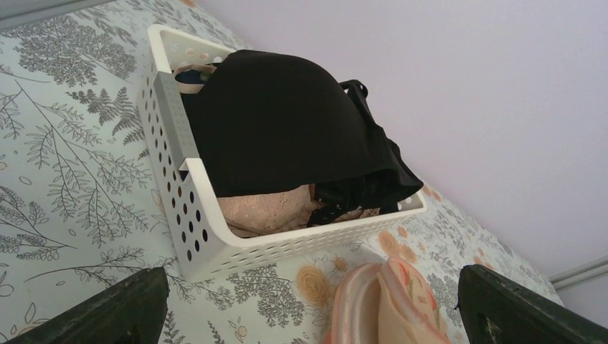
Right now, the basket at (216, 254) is 0.113 m from the gripper tips.
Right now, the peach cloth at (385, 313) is 0.183 m from the gripper tips.
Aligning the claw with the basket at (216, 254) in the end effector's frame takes 0.058 m left and 0.056 m down.
